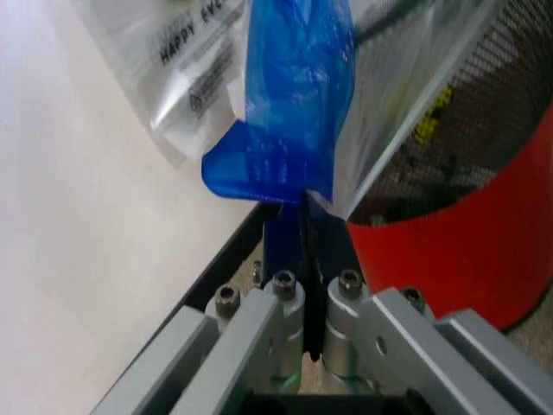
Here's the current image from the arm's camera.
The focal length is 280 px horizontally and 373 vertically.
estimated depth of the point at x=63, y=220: 42.4 centimetres
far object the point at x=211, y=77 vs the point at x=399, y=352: the point at x=211, y=77
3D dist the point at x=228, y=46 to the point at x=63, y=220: 32.2 centimetres
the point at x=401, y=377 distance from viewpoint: 6.8 centimetres
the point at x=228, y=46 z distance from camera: 44.3 centimetres
